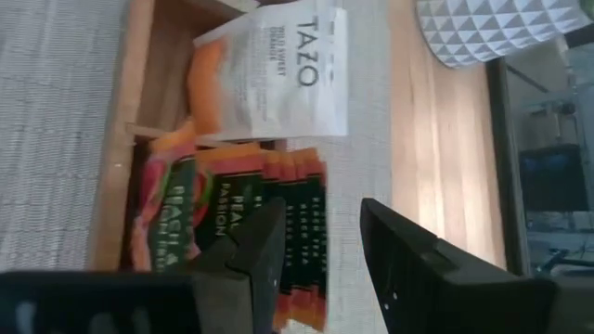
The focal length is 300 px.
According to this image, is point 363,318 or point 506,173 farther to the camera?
point 506,173

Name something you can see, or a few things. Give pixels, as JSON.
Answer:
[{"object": "red-and-orange sachets", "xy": [231, 222]}]

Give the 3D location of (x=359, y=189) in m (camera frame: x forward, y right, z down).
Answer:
(0.254, 0.054, 0.019)

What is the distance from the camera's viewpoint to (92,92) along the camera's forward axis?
0.150 metres

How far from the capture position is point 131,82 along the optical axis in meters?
0.129

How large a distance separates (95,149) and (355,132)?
189 mm

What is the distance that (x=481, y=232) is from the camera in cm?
37.0

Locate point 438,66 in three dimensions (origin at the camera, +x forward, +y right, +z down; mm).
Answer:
(357, 170, -120)

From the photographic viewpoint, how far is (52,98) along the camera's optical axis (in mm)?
140

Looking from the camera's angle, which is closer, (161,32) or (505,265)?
(161,32)

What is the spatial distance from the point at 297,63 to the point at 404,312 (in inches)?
4.71

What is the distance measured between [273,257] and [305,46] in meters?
0.112

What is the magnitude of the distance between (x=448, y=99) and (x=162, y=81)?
12.82 inches

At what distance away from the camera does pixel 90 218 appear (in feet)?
0.468

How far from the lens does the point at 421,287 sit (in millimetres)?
65

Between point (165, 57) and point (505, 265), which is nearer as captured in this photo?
point (165, 57)

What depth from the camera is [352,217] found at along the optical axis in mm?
245

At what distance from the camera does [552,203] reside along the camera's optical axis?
222.3cm
